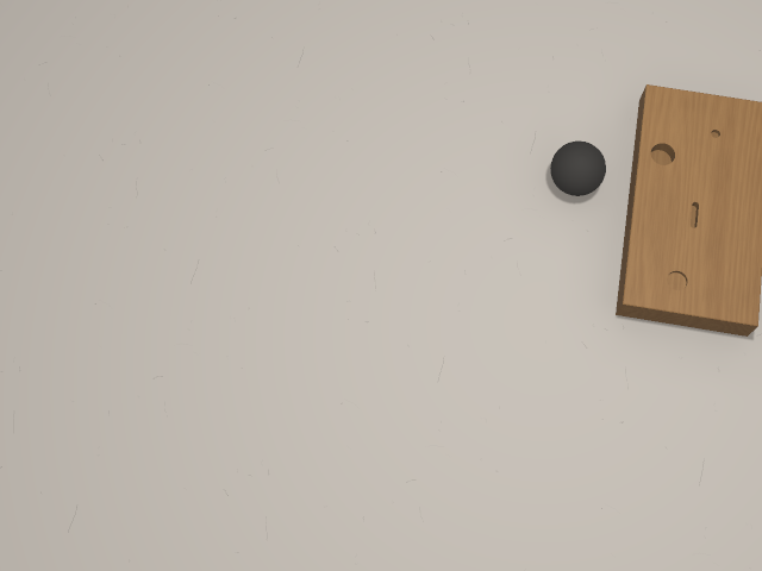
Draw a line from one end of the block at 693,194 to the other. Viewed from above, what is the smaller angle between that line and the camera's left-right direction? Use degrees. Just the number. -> 80
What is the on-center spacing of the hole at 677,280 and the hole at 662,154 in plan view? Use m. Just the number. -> 0.09
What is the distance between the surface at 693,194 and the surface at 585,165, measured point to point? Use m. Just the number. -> 0.07
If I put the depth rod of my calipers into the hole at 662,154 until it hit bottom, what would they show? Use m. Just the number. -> 0.01
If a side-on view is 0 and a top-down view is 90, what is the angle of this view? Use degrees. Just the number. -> 71
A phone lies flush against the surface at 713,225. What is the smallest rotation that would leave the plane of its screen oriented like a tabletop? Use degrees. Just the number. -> 0
